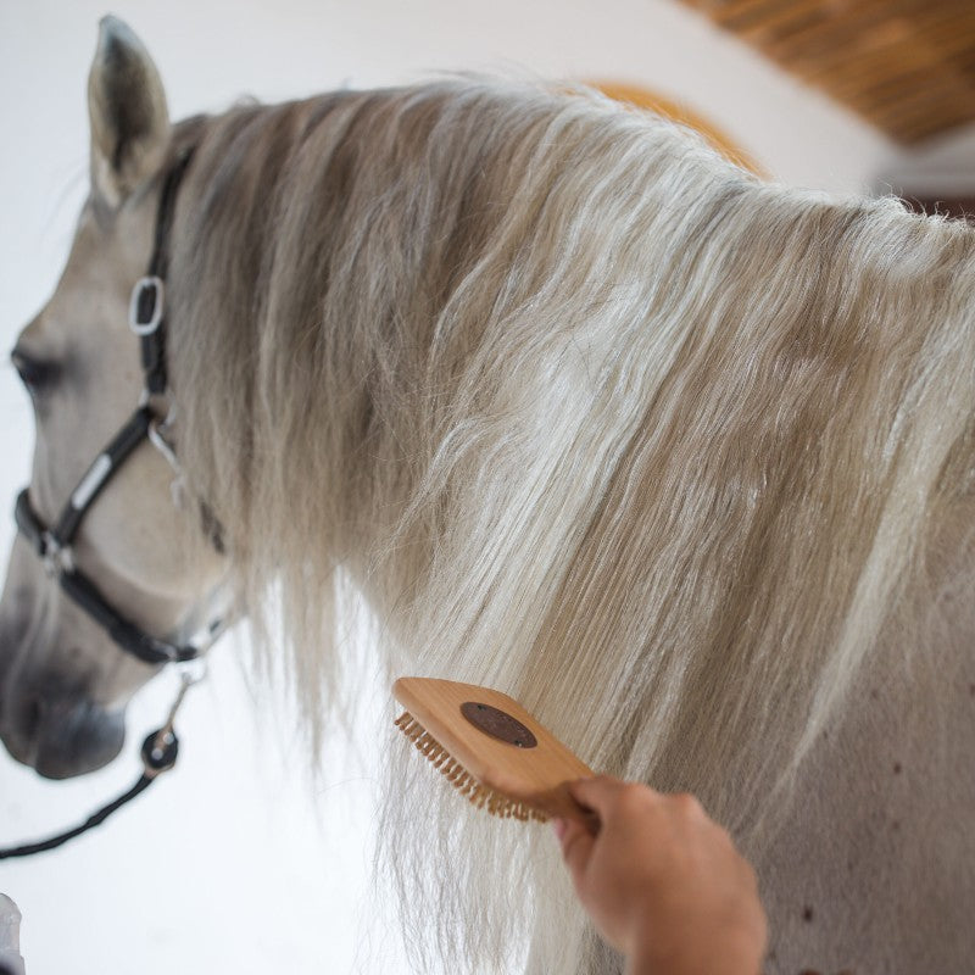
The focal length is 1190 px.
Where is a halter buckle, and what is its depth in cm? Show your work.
Position in the image: (146, 305)
Opposite edges: (141, 335), (151, 274)
Apparent span = √((151 − 141)² + (335 − 274)²) = 62 px
Real span ≈ 5.0 cm
Distance from the camera = focal length × real span / apparent span = 1190 × 5.0 / 62 = 96.0 cm
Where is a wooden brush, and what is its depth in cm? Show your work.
Position in the image: (492, 748)
Opposite edges: (395, 685), (597, 826)
Apparent span = √((597 − 395)² + (826 − 685)²) = 246 px
Real span ≈ 13.9 cm
Distance from the camera = focal length × real span / apparent span = 1190 × 13.9 / 246 = 67.2 cm
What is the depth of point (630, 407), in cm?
79.6
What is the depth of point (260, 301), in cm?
91.2
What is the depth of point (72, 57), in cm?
124.4
